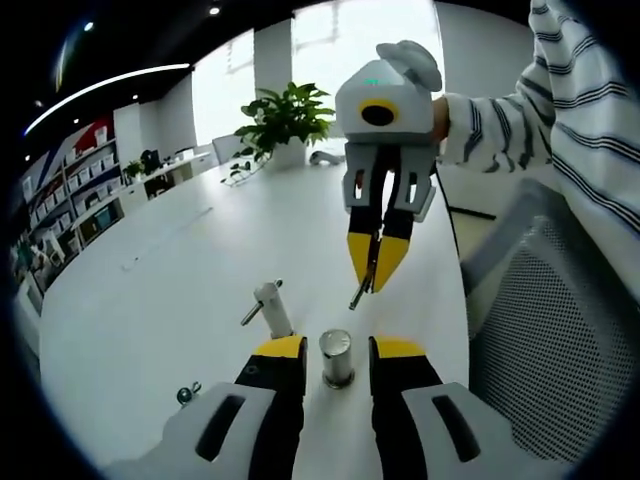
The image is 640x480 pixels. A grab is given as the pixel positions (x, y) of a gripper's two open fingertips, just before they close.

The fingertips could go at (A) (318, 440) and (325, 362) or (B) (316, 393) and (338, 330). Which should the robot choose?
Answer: B

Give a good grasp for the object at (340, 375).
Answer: [[317, 351], [358, 371]]

